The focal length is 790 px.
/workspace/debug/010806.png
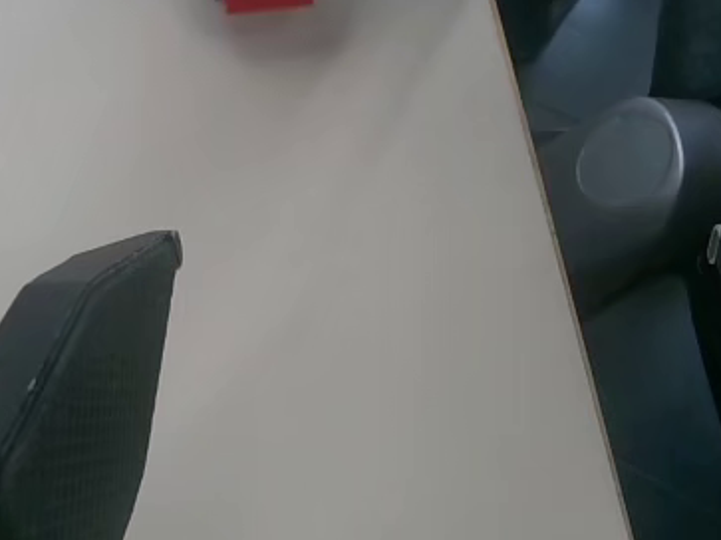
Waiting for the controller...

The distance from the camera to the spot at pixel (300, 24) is 0.27m.
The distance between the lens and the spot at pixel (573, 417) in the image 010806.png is 0.21m.
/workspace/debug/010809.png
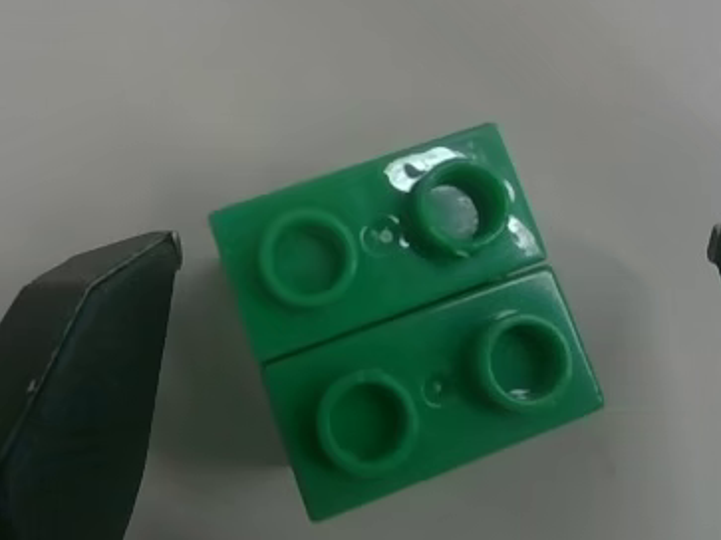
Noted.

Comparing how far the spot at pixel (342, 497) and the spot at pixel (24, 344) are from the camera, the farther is the spot at pixel (342, 497).
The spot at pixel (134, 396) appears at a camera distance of 0.08m.
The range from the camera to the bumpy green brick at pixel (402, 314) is 0.10m.
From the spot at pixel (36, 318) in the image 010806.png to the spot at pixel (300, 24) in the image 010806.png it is 0.21m.
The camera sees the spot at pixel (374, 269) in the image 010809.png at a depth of 0.09m.
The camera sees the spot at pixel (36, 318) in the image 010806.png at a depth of 0.07m.
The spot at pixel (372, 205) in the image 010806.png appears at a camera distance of 0.24m.
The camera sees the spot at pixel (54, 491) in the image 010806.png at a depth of 0.07m.
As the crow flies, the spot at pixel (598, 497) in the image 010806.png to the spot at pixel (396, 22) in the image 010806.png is 0.17m.
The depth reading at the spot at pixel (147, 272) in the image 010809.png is 0.09m.
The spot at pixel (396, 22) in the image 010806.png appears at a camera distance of 0.27m.
